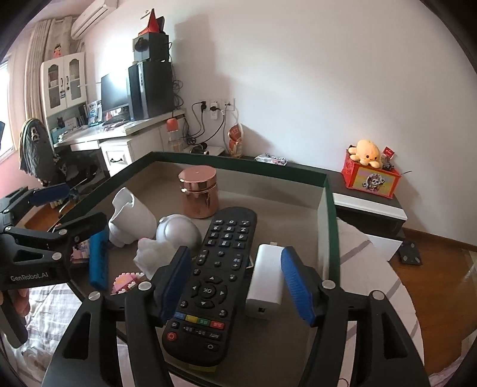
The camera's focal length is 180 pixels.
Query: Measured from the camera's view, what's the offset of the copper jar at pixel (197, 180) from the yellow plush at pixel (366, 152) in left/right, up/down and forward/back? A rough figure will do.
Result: left by 714 mm, down by 237 mm, back by 535 mm
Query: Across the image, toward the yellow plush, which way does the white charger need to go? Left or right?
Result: right
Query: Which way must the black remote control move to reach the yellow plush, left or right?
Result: right
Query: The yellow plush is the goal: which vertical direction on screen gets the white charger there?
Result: up
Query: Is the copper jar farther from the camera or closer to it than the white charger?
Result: farther
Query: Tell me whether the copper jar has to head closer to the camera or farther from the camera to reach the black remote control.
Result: closer
